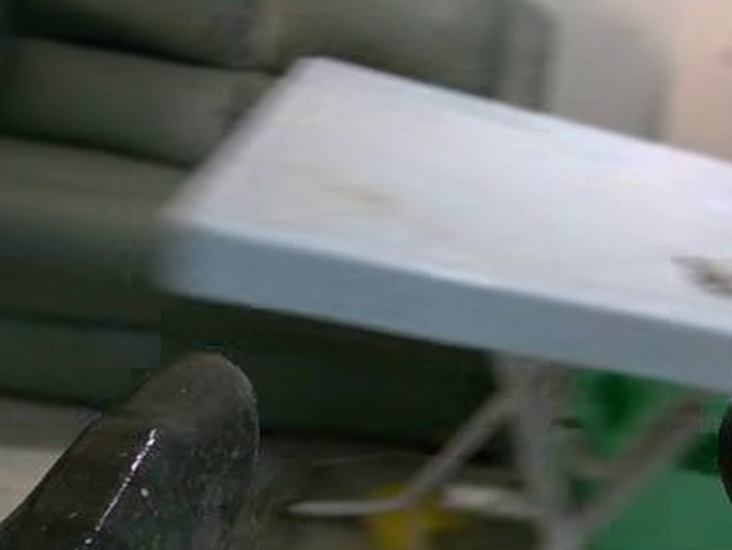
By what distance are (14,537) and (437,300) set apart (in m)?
0.373

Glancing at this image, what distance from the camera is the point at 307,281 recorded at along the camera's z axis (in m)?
0.426

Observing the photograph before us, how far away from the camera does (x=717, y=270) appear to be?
55.3cm

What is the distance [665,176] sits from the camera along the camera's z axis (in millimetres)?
833

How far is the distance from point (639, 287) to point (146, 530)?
1.533ft

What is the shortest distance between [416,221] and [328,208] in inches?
2.49

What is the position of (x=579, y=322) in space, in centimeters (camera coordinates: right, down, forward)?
(12.6, 2.8, 43.4)

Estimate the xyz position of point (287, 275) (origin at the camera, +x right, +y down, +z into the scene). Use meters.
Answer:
(-0.042, 0.001, 0.425)

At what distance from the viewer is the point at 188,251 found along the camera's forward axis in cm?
42.2

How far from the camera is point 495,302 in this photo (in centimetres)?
42.9

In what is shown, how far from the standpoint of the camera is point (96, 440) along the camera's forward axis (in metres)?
0.074

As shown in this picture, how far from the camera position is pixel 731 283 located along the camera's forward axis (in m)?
0.531

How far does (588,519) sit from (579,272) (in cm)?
41.1

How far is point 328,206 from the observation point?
1.715 ft

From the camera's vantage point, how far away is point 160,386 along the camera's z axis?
8.8cm

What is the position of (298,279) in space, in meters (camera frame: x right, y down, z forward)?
(-0.036, 0.003, 0.426)

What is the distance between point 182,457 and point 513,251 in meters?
0.461

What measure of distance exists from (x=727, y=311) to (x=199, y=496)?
0.470m
